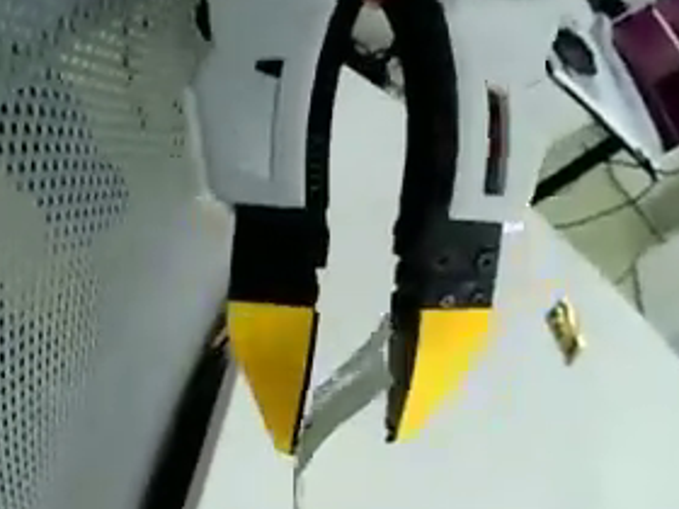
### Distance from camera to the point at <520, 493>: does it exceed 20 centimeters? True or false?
True

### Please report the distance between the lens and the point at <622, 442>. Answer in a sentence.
The point at <622, 442> lies at roughly 51.3 centimeters from the camera.

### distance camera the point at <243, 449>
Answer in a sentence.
The image puts the point at <243, 449> at a depth of 25.9 centimeters.

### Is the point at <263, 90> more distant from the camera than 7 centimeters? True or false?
True

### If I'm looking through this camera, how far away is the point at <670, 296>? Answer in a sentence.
As far as I can tell, the point at <670, 296> is 248.0 centimeters from the camera.

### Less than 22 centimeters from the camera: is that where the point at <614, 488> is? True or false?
False

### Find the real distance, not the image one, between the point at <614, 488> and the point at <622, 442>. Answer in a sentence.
Measured in 3D, the distance from the point at <614, 488> to the point at <622, 442> is 6.5 centimeters.

